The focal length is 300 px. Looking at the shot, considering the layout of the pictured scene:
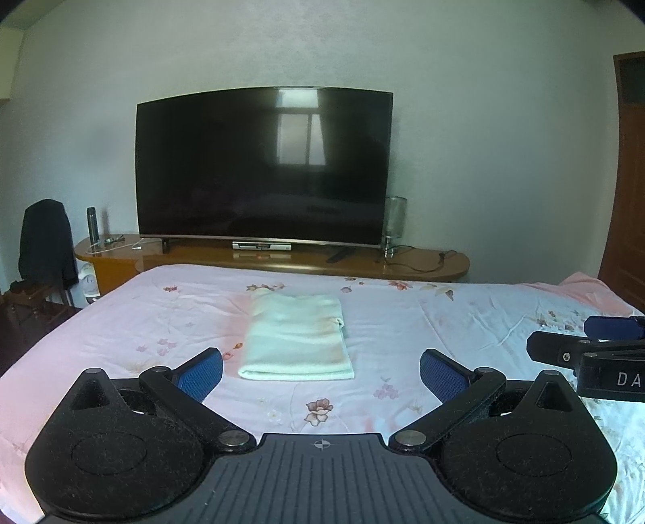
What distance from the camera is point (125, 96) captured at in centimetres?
125.1

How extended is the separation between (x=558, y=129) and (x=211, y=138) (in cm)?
192.9

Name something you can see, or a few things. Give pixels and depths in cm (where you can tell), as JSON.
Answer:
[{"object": "dark jacket", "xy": [46, 246]}, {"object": "large dark TV", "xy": [264, 165], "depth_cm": 118.8}, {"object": "flask", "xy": [92, 224], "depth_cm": 135.2}, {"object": "pink floral bed sheet", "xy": [403, 323], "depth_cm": 63.4}, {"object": "pale mint cloth", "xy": [296, 337], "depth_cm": 55.4}, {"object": "wooden console", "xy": [282, 260], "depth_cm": 125.7}]

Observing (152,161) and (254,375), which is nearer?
(254,375)

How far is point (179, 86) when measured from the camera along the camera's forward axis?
1253 mm

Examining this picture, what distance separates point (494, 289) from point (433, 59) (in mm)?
1218

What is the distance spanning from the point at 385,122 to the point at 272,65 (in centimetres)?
68.4

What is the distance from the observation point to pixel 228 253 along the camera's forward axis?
132.8cm

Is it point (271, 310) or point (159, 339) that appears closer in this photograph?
point (159, 339)

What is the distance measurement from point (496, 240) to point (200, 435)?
1.79 meters

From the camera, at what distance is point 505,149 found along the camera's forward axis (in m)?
1.33

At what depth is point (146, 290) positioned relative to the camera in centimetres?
68.5

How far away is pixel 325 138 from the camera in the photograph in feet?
3.74

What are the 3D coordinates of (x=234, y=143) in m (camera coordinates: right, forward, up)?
(-0.375, 1.147, 0.574)

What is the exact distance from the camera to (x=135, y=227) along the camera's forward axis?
154.9 centimetres

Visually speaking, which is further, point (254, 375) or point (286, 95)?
point (286, 95)

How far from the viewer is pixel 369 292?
773 mm

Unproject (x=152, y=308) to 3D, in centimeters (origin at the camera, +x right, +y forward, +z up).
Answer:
(-38.2, 60.0, -6.5)
